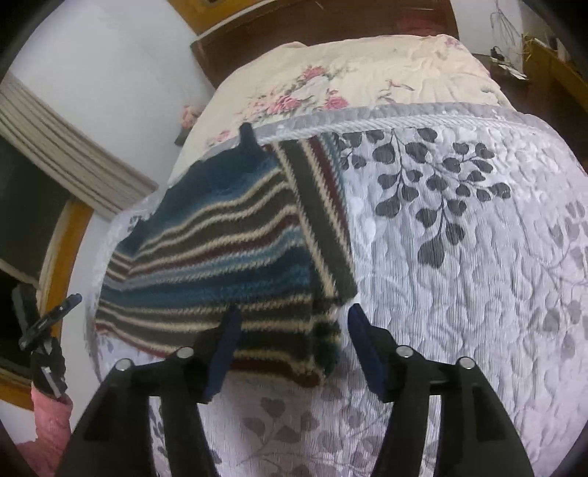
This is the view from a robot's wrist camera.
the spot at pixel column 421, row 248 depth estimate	18 cm
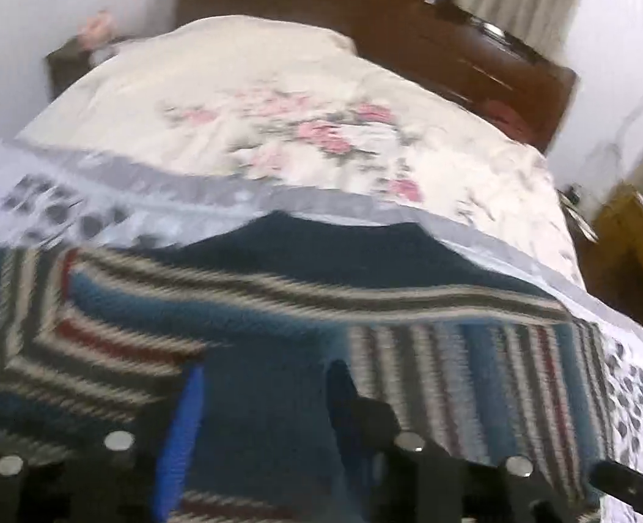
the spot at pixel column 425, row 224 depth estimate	33 cm
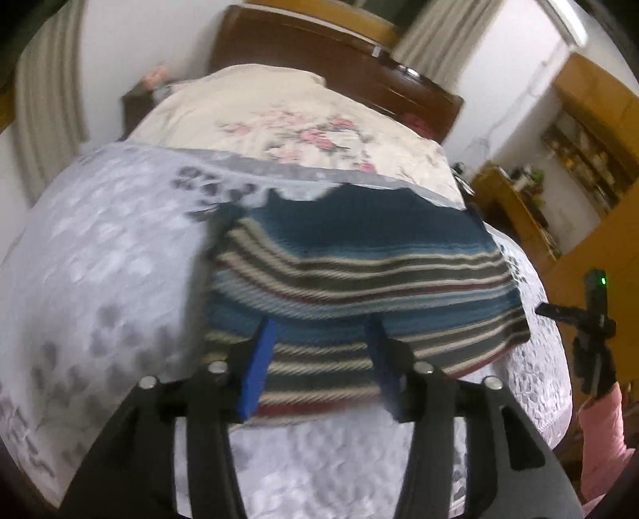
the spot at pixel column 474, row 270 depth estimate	30 cm
